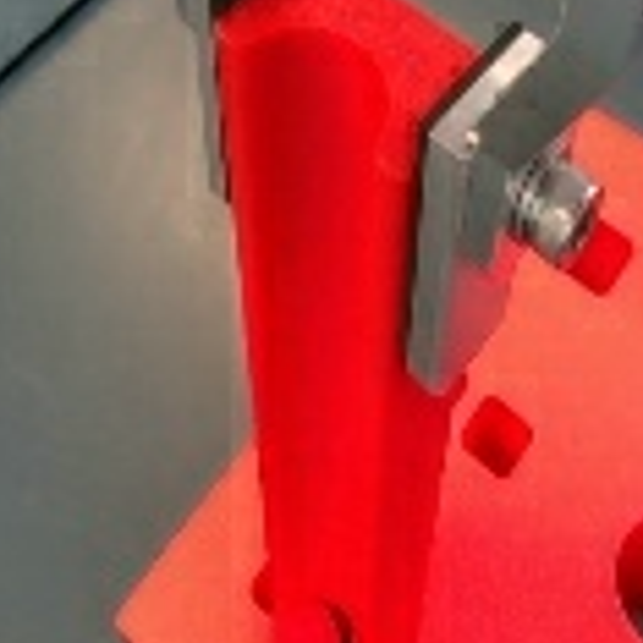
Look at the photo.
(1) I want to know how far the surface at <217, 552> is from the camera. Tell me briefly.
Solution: From the lens, the surface at <217, 552> is about 9.9 inches away.
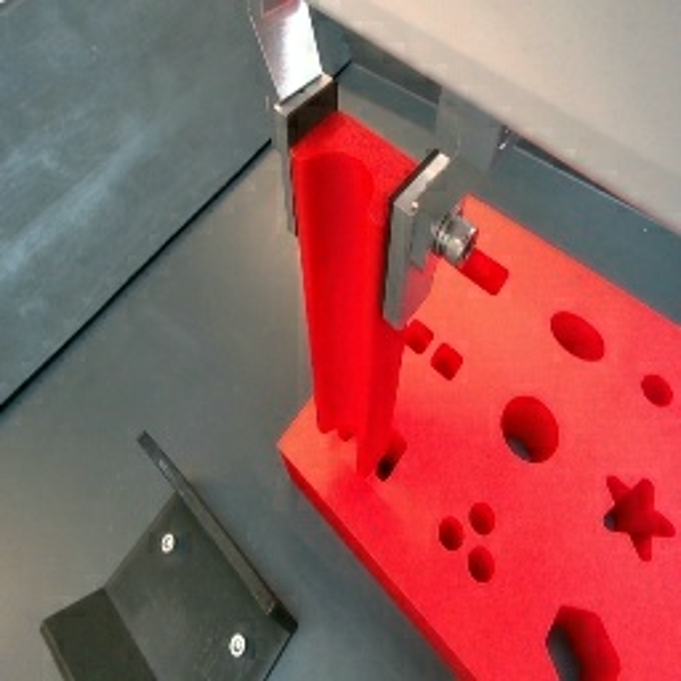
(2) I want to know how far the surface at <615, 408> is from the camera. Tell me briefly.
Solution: From the lens, the surface at <615, 408> is about 10.3 inches away.
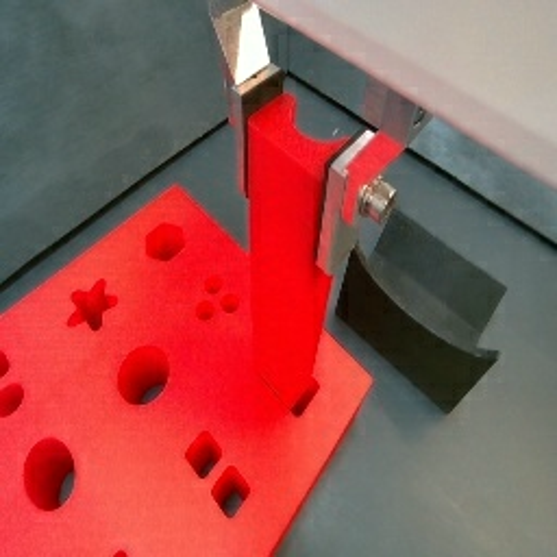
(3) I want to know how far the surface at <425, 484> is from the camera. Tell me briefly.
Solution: From the lens, the surface at <425, 484> is about 10.2 inches away.
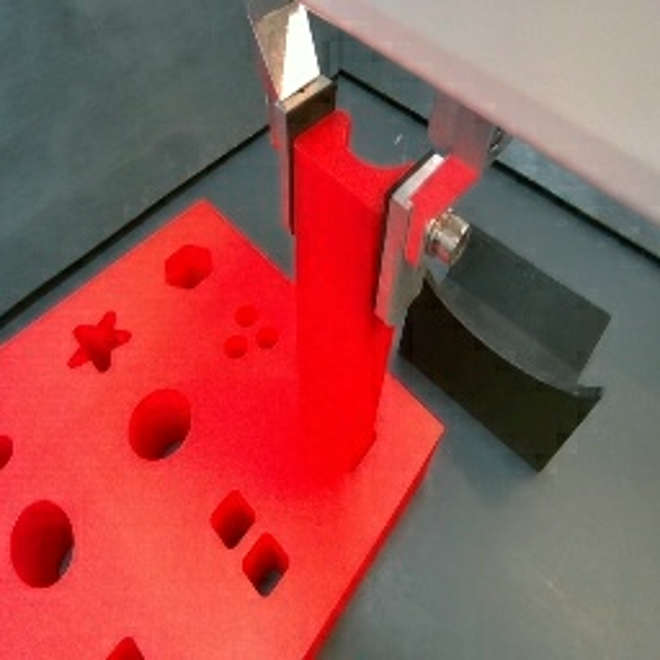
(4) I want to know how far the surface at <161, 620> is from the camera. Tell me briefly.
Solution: From the lens, the surface at <161, 620> is about 7.1 inches away.
